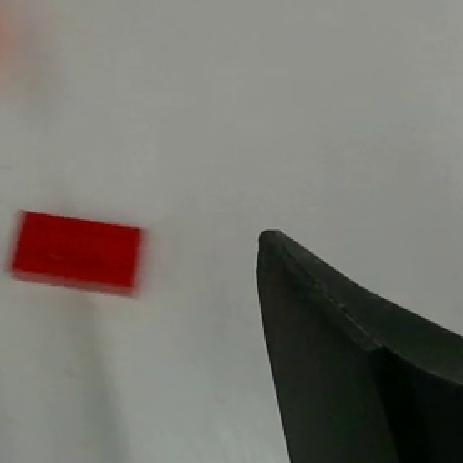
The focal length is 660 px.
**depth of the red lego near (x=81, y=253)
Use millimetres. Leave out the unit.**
323

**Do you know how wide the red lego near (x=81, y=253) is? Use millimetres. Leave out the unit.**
33

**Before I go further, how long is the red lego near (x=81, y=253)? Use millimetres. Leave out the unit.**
60

